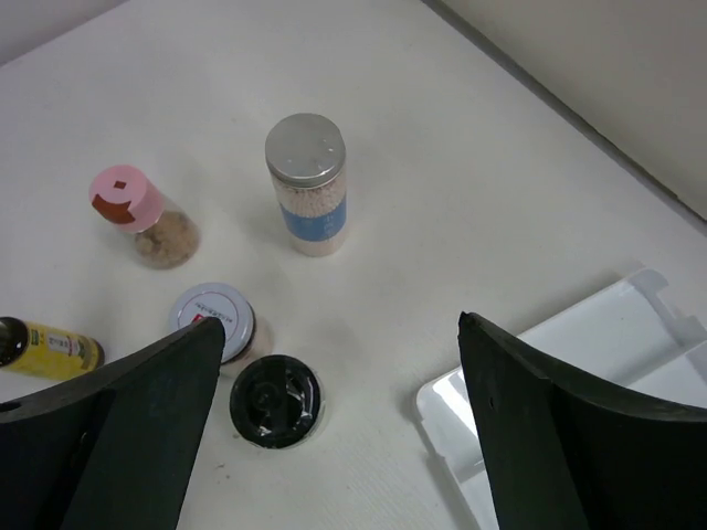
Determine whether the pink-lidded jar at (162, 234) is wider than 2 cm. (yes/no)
Yes.
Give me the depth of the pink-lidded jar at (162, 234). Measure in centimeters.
Approx. 38.9 cm.
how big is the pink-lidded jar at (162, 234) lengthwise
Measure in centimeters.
Approx. 11.3 cm.
